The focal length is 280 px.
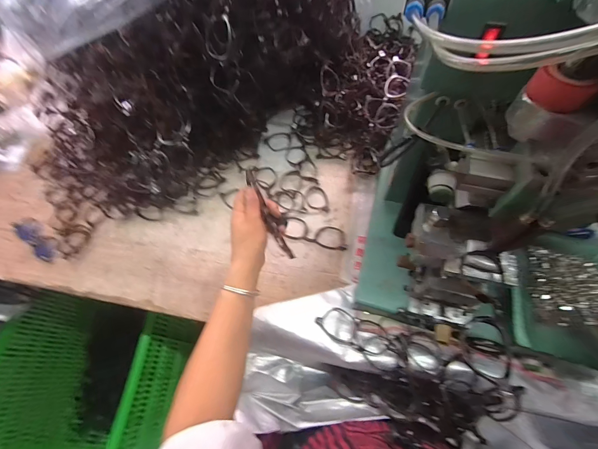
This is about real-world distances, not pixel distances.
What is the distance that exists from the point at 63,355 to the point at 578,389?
188.0 centimetres

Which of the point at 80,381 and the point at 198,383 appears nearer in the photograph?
the point at 198,383

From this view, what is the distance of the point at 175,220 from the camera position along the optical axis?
0.647 metres

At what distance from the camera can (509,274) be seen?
0.333m

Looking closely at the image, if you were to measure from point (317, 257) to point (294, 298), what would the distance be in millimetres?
99

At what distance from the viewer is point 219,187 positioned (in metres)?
0.678

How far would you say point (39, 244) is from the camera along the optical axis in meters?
0.652

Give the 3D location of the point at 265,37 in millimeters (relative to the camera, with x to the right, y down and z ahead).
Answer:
(-61, -339, 504)

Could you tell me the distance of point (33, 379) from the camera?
3.897ft

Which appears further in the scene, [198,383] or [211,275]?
[211,275]

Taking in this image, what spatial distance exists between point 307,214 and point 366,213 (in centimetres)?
13.3

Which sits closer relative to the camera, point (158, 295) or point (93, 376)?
point (158, 295)

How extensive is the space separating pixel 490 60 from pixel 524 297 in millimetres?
445

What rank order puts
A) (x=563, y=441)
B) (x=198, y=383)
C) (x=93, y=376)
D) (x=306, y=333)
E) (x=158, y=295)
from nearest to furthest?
(x=198, y=383)
(x=306, y=333)
(x=158, y=295)
(x=563, y=441)
(x=93, y=376)

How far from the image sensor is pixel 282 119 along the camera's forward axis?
809 mm

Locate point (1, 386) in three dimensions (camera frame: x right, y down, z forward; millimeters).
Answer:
(-1143, 621, 1070)

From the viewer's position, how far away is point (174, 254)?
23.83 inches

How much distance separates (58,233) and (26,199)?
201 millimetres

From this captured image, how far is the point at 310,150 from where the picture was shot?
746 mm

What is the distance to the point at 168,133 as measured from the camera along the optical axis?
1.884ft

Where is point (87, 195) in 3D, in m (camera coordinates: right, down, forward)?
(-0.529, -0.073, 0.697)

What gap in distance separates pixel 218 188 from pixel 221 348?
40.6 centimetres

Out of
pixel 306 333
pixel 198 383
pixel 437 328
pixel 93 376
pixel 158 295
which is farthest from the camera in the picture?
pixel 93 376
